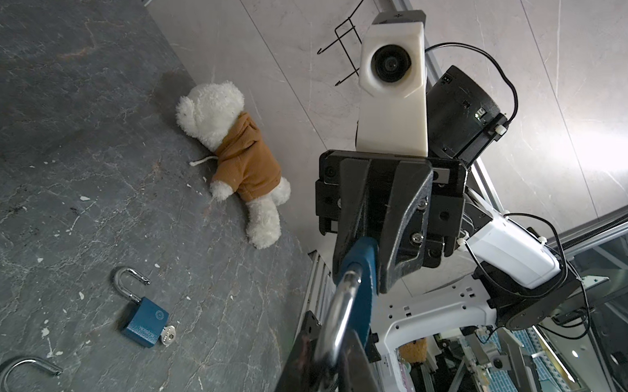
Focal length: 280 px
closer to viewer the spot at <25, 388> vs the spot at <240, 372>: The spot at <25, 388>.
range to the spot at <488, 108>: 215 mm.
the spot at <450, 184> depth: 181 mm.
depth of the spot at <112, 77>: 436 mm.
